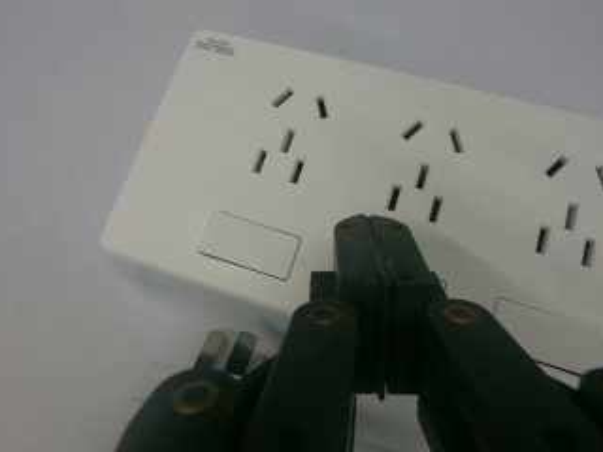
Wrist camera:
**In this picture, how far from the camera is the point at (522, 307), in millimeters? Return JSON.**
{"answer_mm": 109}

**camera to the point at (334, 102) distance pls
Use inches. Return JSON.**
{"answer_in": 5.3}

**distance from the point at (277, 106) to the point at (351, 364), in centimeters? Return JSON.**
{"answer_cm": 10.0}

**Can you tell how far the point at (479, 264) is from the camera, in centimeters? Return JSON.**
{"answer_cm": 11.4}

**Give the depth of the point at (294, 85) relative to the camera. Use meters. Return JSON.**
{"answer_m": 0.139}

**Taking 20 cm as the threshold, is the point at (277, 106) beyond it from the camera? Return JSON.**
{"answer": false}

